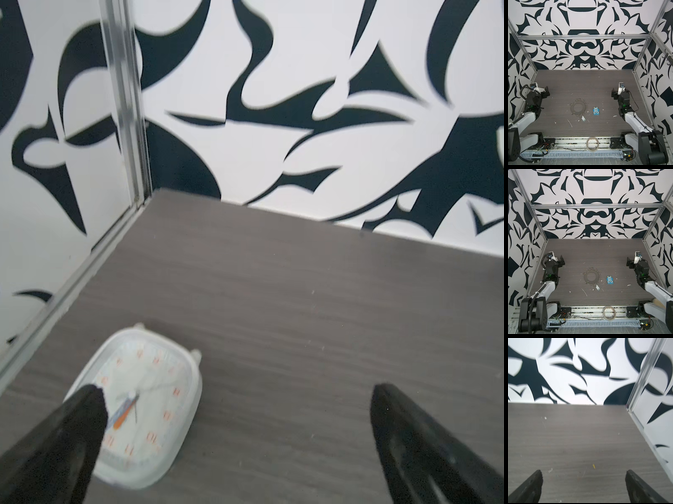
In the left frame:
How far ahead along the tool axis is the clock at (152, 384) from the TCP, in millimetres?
93mm
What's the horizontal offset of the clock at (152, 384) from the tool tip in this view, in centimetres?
left by 6.4cm
